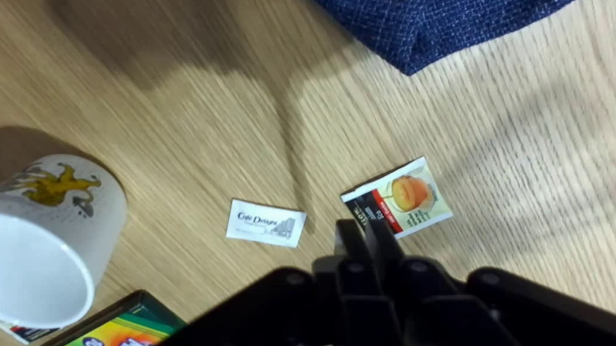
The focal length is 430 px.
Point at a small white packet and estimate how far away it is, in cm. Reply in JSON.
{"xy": [266, 223], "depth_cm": 33.2}
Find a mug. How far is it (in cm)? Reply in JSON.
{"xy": [55, 203], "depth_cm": 26.0}
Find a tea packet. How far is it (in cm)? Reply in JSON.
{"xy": [411, 194], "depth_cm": 30.9}
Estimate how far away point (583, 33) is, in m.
0.243
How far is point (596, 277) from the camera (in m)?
0.341
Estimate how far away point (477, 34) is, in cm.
24.1
